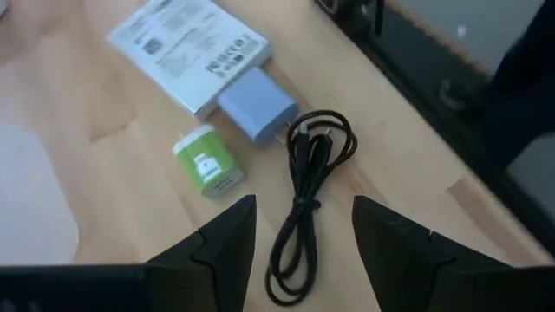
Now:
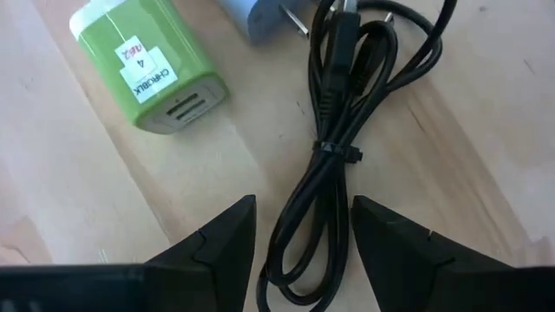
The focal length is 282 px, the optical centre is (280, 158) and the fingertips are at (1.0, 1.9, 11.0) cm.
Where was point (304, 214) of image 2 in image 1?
[289, 236]
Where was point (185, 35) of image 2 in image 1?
[225, 150]
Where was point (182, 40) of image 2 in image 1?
[224, 153]
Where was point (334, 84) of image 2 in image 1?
[299, 168]
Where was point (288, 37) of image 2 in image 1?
[275, 144]
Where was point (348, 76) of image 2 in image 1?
[307, 164]
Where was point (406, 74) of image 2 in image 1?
[340, 158]
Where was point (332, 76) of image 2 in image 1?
[298, 164]
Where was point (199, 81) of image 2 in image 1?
[230, 171]
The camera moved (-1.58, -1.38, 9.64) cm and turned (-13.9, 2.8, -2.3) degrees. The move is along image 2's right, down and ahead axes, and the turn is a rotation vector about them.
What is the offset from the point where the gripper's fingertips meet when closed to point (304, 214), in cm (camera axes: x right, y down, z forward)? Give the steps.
Match in image 1: (289, 236)
Lens distortion: small
Corrected for the turn = (289, 236) rotated by (13.9, -2.8, 2.3) degrees = (273, 166)
Shift in y = 166 - 214 = -48 px
Pixels from centre = 166 - 158 = 8 px
Depth = (focal length × move down - pixels from centre × move ahead) / shift = (282 × (-1.38) - 8 × 9.64) / (-48) = (-389.16 - 77.12) / (-48) = -466.28 / (-48) = 9.7 cm
Right of the camera = (x - centre x) × depth / focal length = (304 - 280) × 9.7 / 282 = 0.8 cm
Down from the camera = (y - centre y) × depth / focal length = (214 - 158) × 9.7 / 282 = 1.9 cm
Offset = (right, down, depth) - fingertips = (0.8, 1.9, 9.7) - (1.0, 1.9, 11.0) = (-0.2, 0.0, -1.3) cm
If I closed now, would that point be between the fingertips? yes
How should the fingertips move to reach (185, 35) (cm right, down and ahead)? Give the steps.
Match in image 1: (225, 150)
Lens distortion: small
Corrected for the turn = (225, 150) rotated by (13.9, -2.8, 2.3) degrees = (210, 77)
Shift in y = 77 - 35 = 42 px
Pixels from centre = 77 - 158 = -81 px
Depth = (focal length × move down - pixels from centre × move ahead) / shift = (282 × (-1.38) - (-81) × 9.64) / 42 = (-389.16 - (-780.84)) / 42 = 391.68 / 42 = 9.3 cm
Right of the camera = (x - centre x) × depth / focal length = (185 - 280) × 9.3 / 282 = -3.1 cm
Down from the camera = (y - centre y) × depth / focal length = (35 - 158) × 9.3 / 282 = -4.1 cm
Offset = (right, down, depth) - fingertips = (-3.1, -4.1, 9.3) - (1.0, 1.9, 11.0) = (-4.1, -6.0, -1.7) cm
If I closed now, would that point be between the fingertips? no
